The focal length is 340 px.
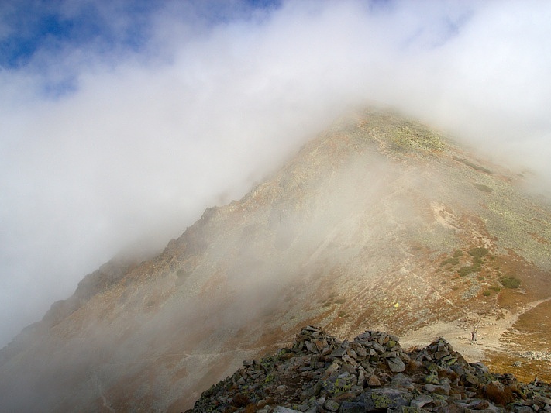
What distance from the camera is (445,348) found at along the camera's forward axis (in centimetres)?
2673

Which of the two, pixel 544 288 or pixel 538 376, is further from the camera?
pixel 544 288

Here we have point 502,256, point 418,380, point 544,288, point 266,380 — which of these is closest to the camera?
point 418,380

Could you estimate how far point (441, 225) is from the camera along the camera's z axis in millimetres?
72094

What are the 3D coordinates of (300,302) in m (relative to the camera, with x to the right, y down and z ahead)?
(5.34, 20.49, 73.25)

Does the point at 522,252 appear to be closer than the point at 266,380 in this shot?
No

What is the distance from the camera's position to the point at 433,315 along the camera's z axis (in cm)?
4879

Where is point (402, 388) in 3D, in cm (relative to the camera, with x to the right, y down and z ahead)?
(691, 989, 1853)

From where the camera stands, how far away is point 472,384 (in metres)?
21.1

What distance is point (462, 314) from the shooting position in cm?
4647

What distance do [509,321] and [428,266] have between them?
63.0ft

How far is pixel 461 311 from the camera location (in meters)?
47.2

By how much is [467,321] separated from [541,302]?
11.5 meters

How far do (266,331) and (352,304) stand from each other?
59.5ft

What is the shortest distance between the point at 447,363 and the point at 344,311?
36977 millimetres

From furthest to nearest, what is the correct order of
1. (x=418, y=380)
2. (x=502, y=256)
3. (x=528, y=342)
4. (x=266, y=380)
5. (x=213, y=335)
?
(x=213, y=335), (x=502, y=256), (x=528, y=342), (x=266, y=380), (x=418, y=380)

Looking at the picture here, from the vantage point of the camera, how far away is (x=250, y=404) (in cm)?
2554

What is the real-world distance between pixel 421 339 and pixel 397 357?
20.5 meters

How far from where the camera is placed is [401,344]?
42303 millimetres

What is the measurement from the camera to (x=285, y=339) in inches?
2395

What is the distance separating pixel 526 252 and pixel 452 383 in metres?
52.1

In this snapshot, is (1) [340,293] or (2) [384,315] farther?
(1) [340,293]

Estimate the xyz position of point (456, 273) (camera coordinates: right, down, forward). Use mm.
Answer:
(30306, 11210, 57078)
